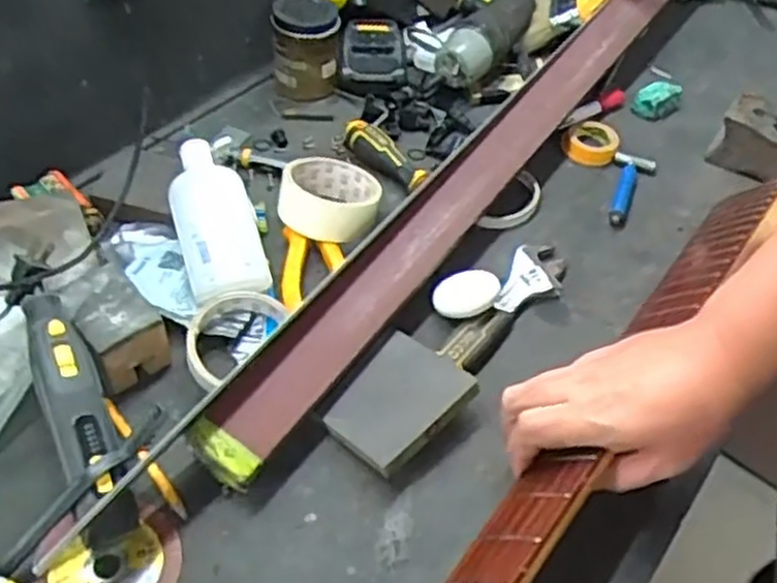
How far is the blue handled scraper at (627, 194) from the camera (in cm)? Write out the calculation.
Opposite edges: (636, 155), (617, 227)
Real span ≈ 7.3 cm
Apparent span = √((636 − 617)² + (227 − 155)²) = 74 px
Focal length ≈ 780 px
Depth = focal length × real span ÷ apparent span = 780 × 7.3 ÷ 74 = 76.9 cm
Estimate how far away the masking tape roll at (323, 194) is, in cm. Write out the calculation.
Opposite edges: (277, 199), (380, 199)
Real span ≈ 9.2 cm
Apparent span = 380 − 277 = 103 px
Depth = focal length × real span ÷ apparent span = 780 × 9.2 ÷ 103 = 69.7 cm
